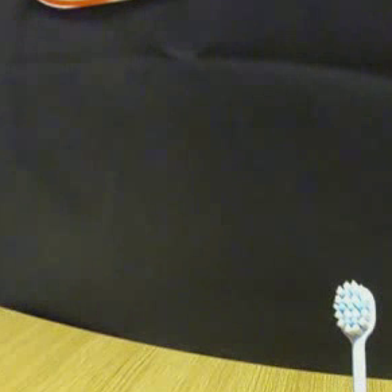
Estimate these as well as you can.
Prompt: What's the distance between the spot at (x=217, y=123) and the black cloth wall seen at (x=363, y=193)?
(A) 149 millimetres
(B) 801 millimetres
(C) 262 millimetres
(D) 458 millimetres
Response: (A) 149 millimetres

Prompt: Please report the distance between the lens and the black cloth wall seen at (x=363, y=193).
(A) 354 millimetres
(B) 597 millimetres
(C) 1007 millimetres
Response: (A) 354 millimetres

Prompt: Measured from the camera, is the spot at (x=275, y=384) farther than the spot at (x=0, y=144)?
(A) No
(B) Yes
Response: (A) No

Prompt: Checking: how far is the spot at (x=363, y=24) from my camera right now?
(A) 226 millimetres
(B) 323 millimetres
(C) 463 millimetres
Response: (B) 323 millimetres

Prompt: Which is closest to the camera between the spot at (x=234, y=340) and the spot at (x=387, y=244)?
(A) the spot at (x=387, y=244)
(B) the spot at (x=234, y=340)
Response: (A) the spot at (x=387, y=244)

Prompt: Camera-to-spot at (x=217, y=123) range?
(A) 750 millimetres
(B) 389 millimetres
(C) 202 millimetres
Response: (B) 389 millimetres

